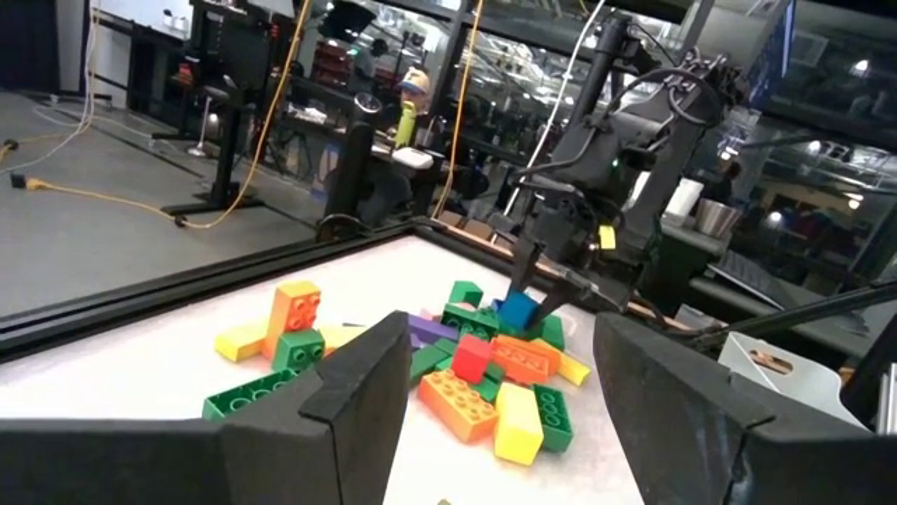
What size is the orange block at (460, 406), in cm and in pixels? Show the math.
True span: about 6.9 cm
Opposite edges: (428, 375), (488, 434)
Span in pixels = sqrt((488 - 428)^2 + (434 - 375)^2) = 84 px
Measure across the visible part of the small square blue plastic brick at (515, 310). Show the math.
True span: about 4.0 cm
Opposite edges: (507, 325), (525, 295)
Span in pixels = sqrt((525 - 507)^2 + (325 - 295)^2) = 35 px
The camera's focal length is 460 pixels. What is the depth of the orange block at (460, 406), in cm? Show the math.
Depth = focal length * true span / span in pixels = 460 * 6.9 / 84 = 37.8 cm
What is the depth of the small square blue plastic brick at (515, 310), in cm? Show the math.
Depth = focal length * true span / span in pixels = 460 * 4.0 / 35 = 52.6 cm
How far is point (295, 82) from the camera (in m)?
2.678
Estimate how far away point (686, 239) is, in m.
0.902
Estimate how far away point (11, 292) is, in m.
1.535
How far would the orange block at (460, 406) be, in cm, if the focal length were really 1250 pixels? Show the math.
Depth = focal length * true span / span in pixels = 1250 * 6.9 / 84 = 102.7 cm
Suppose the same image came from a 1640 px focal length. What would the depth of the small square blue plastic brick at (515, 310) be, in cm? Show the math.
Depth = focal length * true span / span in pixels = 1640 * 4.0 / 35 = 187.4 cm
